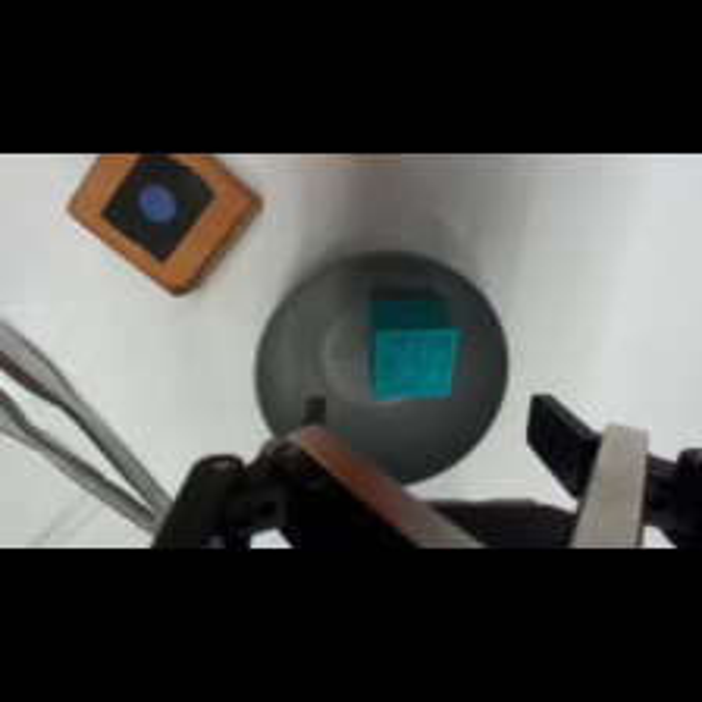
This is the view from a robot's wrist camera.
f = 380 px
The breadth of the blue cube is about 2 inches.
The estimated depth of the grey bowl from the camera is 12 inches.
